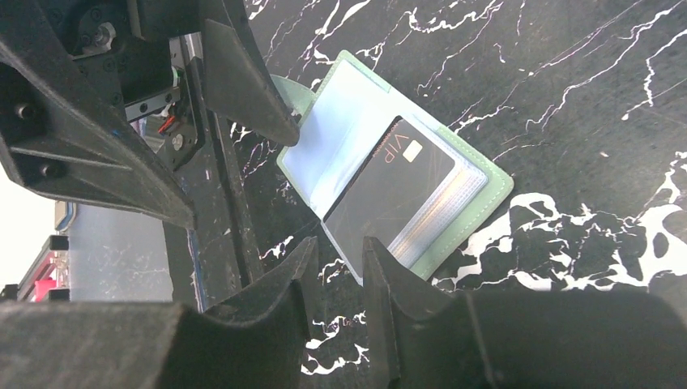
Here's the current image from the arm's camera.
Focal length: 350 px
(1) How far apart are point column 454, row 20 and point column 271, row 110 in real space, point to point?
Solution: ~12.5 cm
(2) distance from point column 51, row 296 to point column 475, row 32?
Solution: ~79.9 cm
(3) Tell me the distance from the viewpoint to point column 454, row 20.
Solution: ~21.1 cm
